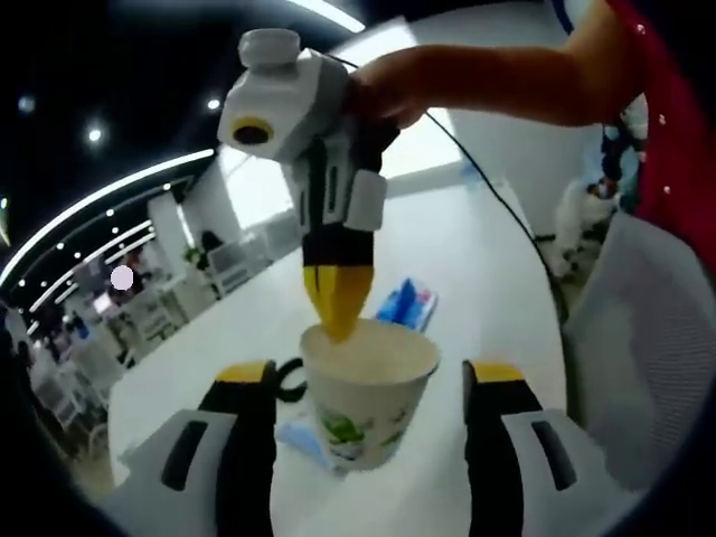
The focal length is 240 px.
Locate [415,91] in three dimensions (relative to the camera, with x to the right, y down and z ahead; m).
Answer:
(0.036, -0.128, 0.142)

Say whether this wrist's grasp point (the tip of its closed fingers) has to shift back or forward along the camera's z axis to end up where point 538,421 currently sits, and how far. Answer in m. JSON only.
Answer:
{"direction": "back", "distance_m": 0.076}

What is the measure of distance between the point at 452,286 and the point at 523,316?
0.594 ft

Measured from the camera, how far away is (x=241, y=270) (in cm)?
257.1

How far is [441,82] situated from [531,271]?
1.439 ft

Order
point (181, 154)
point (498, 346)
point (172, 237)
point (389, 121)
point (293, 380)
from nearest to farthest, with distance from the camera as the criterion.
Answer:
point (389, 121) → point (498, 346) → point (293, 380) → point (181, 154) → point (172, 237)

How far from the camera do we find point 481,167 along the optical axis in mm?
1949

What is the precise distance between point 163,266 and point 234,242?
3276 mm

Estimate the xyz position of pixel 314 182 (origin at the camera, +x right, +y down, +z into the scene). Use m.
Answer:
(-0.037, -0.056, 0.159)

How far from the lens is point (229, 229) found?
437.2 centimetres

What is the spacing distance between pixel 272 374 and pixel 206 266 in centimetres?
303.8

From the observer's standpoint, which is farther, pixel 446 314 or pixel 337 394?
pixel 446 314

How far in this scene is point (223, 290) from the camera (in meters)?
2.34

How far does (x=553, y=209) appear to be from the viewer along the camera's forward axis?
1.74 metres

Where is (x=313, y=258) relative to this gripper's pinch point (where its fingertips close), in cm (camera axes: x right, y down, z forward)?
(-3.1, -5.3, 2.3)

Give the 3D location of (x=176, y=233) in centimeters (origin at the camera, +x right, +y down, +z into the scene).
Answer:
(-434.0, -66.0, 406.2)

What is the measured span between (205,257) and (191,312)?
28.63 inches

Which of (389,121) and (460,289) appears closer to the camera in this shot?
(389,121)

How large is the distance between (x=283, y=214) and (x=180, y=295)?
198.9cm

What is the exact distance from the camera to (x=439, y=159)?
85.96 inches

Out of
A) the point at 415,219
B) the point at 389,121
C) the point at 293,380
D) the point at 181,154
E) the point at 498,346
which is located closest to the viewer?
the point at 389,121

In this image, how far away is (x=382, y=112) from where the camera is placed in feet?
0.47

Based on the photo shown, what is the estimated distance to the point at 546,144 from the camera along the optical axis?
1.50 meters

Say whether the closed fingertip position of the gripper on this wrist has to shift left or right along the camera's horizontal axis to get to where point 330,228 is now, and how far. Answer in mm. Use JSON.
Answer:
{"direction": "left", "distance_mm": 19}

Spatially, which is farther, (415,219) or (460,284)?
(415,219)

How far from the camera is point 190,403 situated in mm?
332

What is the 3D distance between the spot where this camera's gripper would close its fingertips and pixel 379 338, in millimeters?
15
